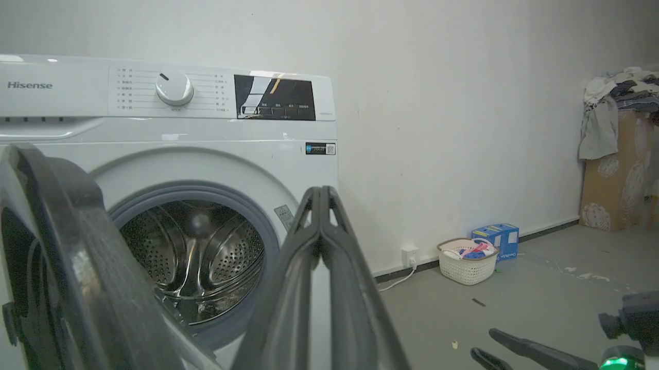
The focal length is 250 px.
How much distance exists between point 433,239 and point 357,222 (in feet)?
1.670

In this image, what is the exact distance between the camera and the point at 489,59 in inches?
56.16

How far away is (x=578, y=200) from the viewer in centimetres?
186.8

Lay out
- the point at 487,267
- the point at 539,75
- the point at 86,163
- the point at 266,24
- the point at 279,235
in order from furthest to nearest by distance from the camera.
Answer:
1. the point at 539,75
2. the point at 487,267
3. the point at 266,24
4. the point at 279,235
5. the point at 86,163

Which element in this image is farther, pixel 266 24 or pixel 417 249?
pixel 417 249

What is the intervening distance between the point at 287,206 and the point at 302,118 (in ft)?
0.598

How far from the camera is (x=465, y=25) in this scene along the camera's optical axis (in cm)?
133.8

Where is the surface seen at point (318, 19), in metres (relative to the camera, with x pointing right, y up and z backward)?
(-0.037, 0.676, -1.047)

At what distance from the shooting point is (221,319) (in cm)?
51.4

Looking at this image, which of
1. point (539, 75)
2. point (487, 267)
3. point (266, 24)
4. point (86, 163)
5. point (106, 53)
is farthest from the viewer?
point (539, 75)

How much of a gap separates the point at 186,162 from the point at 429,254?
1332 mm

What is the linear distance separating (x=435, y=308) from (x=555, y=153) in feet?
4.982

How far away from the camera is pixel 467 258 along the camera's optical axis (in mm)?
1274

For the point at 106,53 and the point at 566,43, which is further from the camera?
the point at 566,43

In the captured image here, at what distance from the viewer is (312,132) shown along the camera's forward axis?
51.9cm

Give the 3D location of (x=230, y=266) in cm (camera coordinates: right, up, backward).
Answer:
(-31.3, -28.6, -81.6)

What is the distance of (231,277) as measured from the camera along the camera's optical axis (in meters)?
0.803

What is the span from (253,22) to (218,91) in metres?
0.680

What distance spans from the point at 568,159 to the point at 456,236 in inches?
47.26

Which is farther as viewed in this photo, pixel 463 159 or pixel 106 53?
pixel 463 159

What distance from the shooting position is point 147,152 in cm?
41.1

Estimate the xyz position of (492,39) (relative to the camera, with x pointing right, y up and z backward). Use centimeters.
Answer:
(96.7, 81.9, -142.2)

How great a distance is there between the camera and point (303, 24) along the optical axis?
1.026m
